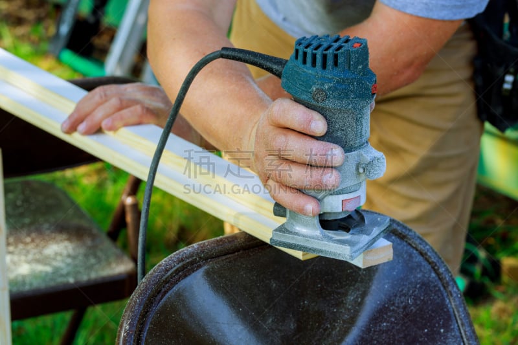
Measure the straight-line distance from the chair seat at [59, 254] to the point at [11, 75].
Straight line: 0.27 m.
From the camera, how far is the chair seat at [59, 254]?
About 1.37 m from the camera.
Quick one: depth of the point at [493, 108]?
The camera is 1.35 m from the point at [493, 108].
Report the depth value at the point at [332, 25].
The point at [332, 25] sits about 1.29 m away.
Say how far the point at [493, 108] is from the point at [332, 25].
~0.27 m
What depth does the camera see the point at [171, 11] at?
Maybe 1.16 m.
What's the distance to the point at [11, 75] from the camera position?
1.29 m, roughly.
